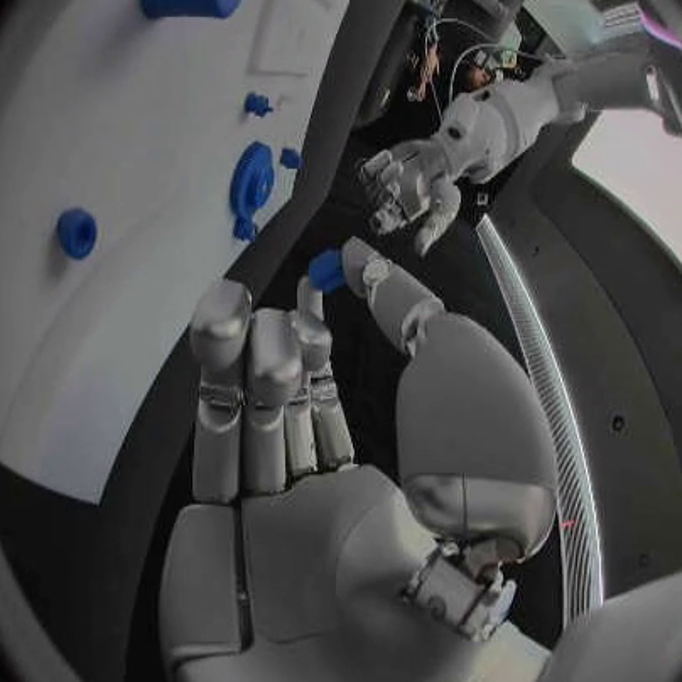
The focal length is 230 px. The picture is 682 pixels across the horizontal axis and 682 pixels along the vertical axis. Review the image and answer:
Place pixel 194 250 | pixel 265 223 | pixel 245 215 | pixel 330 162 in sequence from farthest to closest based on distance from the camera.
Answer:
pixel 330 162
pixel 265 223
pixel 245 215
pixel 194 250

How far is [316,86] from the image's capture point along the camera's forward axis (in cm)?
22.1

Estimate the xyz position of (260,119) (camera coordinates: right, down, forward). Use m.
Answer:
(-0.074, -0.157, 0.159)

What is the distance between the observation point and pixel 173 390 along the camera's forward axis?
0.694 ft

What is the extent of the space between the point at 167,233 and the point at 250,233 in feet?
0.34

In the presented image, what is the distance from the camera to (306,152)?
0.34 meters

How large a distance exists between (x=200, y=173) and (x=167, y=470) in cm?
29.2

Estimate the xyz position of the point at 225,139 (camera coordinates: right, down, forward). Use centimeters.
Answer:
(-8.7, -11.7, 13.0)

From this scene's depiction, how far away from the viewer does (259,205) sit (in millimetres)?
200

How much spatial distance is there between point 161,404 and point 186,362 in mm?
47

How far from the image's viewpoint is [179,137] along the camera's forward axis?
0.289 feet

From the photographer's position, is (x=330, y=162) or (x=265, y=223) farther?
(x=330, y=162)

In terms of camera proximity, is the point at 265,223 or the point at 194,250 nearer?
the point at 194,250

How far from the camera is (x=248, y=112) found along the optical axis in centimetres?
13.4

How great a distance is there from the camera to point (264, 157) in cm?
17.7

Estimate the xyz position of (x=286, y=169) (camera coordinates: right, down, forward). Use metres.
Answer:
(-0.078, -0.188, 0.276)

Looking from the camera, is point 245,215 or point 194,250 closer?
point 194,250

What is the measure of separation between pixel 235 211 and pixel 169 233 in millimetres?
79

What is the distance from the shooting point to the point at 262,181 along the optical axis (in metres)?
0.18

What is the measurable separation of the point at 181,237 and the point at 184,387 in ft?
0.54

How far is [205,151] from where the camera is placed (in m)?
0.12

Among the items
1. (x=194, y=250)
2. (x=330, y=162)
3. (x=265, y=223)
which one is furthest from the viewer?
(x=330, y=162)

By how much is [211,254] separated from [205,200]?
0.05m
